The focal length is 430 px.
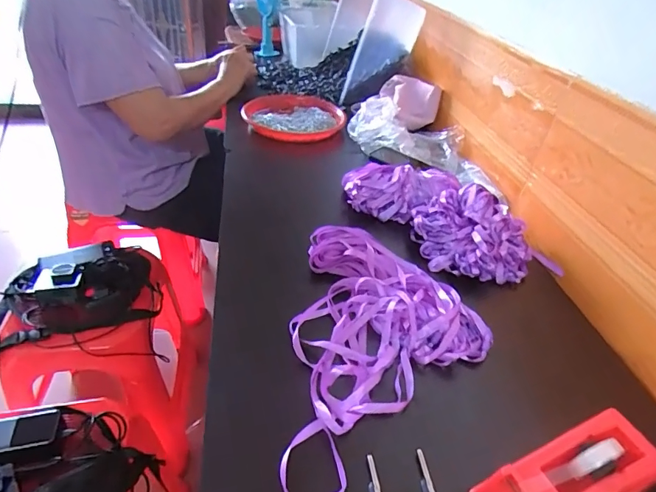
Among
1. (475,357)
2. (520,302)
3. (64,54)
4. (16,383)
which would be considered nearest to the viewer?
(475,357)

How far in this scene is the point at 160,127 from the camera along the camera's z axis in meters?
1.031

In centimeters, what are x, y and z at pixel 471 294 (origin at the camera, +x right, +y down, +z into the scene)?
(21.2, 7.1, 63.2)

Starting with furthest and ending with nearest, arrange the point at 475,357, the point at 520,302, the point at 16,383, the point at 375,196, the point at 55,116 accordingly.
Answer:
the point at 55,116 → the point at 16,383 → the point at 375,196 → the point at 520,302 → the point at 475,357

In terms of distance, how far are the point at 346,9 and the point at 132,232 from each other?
1.110 m

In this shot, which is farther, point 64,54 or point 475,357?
point 64,54

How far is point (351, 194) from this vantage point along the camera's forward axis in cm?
75.2

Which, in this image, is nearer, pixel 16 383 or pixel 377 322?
pixel 377 322

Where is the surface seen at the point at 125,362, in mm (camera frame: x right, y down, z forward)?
(-402, 231, 849)

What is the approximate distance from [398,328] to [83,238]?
113.3cm

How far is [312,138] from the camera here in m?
0.968

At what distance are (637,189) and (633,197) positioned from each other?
0.015 meters

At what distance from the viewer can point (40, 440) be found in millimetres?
628

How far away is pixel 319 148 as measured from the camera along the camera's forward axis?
3.253ft

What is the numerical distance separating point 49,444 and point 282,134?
0.708m

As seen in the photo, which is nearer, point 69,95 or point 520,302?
point 520,302

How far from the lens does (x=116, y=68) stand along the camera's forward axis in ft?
3.142

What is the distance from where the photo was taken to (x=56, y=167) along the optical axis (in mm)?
2454

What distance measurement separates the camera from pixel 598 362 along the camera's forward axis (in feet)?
1.789

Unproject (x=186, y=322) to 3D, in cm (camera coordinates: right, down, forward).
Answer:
(-50.0, 26.9, 150.6)

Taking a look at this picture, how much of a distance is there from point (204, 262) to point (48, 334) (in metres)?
0.926

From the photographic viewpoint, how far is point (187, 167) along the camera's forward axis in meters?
1.182

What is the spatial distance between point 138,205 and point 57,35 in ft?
1.370
